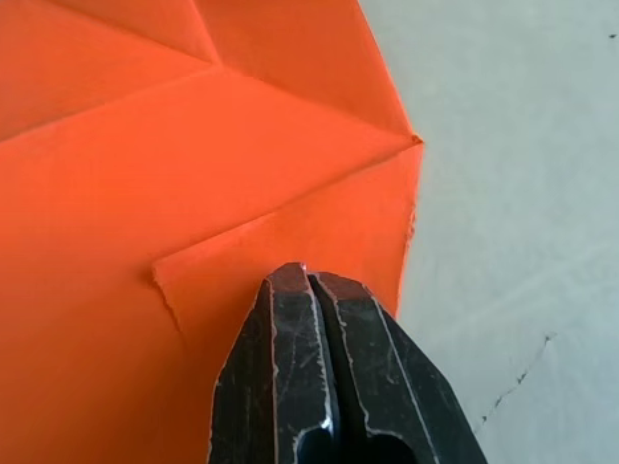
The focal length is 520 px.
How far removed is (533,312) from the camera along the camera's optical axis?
11.0 centimetres

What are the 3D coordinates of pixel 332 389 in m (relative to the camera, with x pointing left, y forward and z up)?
(-0.003, 0.064, -0.019)

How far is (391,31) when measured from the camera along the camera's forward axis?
0.14 meters

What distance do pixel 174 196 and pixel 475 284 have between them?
0.219 feet

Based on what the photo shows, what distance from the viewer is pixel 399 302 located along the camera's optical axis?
0.11 metres

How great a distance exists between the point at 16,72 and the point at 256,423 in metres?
0.11

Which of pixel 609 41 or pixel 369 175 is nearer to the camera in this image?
pixel 369 175

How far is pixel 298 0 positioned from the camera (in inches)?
5.59

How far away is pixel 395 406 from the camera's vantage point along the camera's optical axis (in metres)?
0.06

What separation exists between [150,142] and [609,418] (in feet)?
0.36

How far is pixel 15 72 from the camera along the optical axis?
11.9 centimetres

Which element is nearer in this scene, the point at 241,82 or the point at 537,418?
the point at 537,418

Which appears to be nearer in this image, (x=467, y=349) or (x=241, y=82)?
(x=467, y=349)

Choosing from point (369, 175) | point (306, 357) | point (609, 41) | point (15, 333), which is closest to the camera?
point (306, 357)

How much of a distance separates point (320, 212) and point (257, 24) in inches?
2.29

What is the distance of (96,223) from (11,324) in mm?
25

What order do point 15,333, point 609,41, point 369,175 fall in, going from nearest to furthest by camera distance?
point 15,333 < point 369,175 < point 609,41

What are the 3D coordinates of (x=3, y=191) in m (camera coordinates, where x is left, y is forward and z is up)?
(0.065, 0.105, 0.009)

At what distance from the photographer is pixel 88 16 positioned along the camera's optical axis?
0.13 m

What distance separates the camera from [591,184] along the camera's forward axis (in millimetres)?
127

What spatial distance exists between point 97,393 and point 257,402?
4.4 cm

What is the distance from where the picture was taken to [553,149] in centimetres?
13.0

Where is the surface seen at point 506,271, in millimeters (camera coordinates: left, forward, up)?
(-42, 114, -8)
